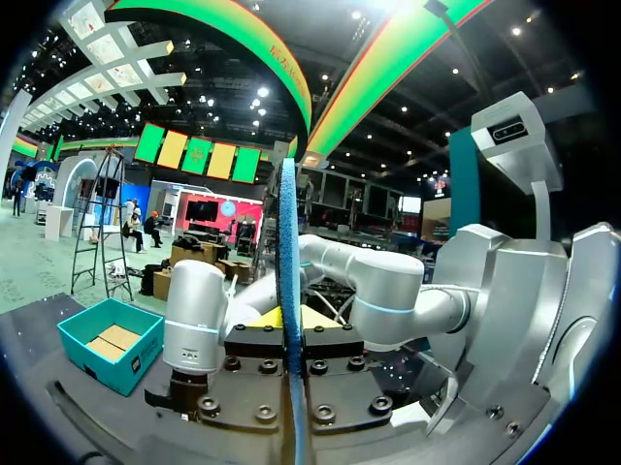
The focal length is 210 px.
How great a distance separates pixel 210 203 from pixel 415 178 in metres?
7.65

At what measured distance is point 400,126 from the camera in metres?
5.29

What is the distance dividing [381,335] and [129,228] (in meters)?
5.65

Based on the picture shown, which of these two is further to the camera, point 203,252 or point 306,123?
point 306,123

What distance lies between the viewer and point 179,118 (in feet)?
19.16

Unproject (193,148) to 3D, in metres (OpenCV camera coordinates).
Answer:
(-4.005, -3.036, 6.316)

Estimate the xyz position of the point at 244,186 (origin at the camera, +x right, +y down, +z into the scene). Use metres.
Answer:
(-2.076, -1.587, 6.905)

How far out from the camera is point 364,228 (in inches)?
109.77

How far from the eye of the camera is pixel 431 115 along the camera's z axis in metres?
4.41

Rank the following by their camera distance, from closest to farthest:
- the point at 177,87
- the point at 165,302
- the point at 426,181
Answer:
the point at 165,302
the point at 177,87
the point at 426,181

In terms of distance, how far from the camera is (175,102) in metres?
4.96

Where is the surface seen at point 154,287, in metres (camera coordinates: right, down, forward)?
(-2.129, 0.800, 2.310)

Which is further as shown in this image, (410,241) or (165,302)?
(410,241)

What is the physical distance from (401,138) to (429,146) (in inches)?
44.13

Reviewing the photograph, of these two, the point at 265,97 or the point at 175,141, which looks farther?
the point at 175,141

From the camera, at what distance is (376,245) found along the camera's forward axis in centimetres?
255.0

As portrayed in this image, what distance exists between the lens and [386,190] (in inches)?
100.37

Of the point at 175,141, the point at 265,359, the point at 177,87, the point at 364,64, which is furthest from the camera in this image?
the point at 175,141

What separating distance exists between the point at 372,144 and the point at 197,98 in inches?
242.57

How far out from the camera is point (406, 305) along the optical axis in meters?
0.30

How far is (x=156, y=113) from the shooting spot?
534.5cm

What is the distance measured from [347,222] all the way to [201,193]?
5628 millimetres

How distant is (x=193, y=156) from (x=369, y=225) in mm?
6593
